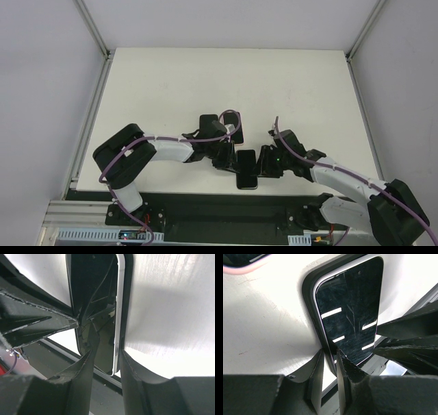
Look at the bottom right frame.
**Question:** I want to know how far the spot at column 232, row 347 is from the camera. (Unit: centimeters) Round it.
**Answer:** 8

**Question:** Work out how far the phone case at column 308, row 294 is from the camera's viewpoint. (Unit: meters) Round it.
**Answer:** 0.09

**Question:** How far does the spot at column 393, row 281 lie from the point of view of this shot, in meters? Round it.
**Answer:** 0.18

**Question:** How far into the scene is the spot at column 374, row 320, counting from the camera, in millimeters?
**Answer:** 154

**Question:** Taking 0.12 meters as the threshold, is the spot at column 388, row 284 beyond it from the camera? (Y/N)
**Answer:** Y

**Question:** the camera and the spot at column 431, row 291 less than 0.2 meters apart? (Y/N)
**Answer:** N

